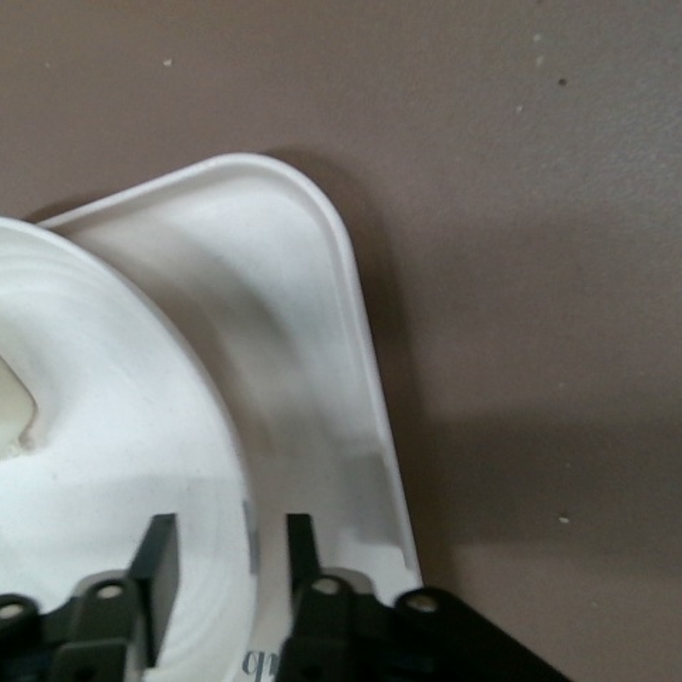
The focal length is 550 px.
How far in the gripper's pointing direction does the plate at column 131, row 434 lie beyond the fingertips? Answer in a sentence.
Counting only the direction the gripper points, the plate at column 131, row 434 is ahead of the jaw tips by 3.6 cm.
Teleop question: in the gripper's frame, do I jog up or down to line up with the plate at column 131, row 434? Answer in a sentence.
For pointing at the plate at column 131, row 434, the required vertical shift in the gripper's own frame is up.
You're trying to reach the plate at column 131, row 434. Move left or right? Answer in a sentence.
To grasp the plate at column 131, row 434, the jaws have to slide left.
